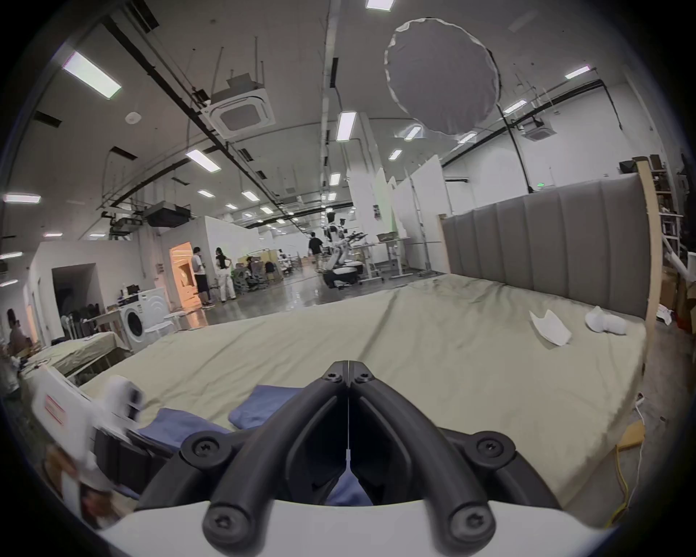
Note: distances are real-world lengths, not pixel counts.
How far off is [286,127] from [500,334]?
776.0 centimetres

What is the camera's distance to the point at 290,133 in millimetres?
5862

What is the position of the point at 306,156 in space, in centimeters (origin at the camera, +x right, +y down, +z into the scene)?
(-167.1, -494.5, 727.1)

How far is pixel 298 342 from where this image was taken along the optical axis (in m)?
0.654

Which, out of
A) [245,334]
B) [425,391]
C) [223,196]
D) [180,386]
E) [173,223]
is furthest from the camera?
[223,196]

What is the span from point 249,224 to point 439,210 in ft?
24.890

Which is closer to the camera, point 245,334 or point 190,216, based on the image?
point 245,334

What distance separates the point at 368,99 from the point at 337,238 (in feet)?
15.955

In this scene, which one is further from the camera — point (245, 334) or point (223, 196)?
point (223, 196)

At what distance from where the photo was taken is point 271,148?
6.348m

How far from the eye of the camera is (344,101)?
478.9cm

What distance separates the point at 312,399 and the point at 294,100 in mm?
6840

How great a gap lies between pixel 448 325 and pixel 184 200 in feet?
30.326

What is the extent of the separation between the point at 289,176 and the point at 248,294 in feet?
17.559

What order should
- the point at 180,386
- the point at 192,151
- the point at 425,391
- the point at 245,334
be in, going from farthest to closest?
1. the point at 192,151
2. the point at 245,334
3. the point at 180,386
4. the point at 425,391

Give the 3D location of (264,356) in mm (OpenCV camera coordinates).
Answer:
(-257, 239, 576)

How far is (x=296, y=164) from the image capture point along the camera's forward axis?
7.652 m

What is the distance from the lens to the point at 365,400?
7.9cm

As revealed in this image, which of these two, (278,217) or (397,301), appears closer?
(397,301)

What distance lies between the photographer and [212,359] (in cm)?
58.8

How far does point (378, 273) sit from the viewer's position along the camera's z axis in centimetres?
466.5

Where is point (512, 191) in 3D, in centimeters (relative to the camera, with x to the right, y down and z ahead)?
(576.6, -305.9, 525.5)

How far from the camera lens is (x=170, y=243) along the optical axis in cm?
585.9
